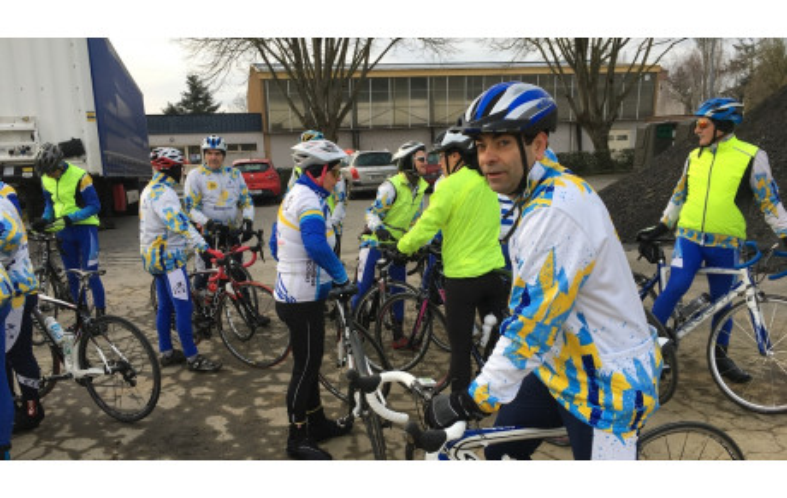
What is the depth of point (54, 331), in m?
3.85
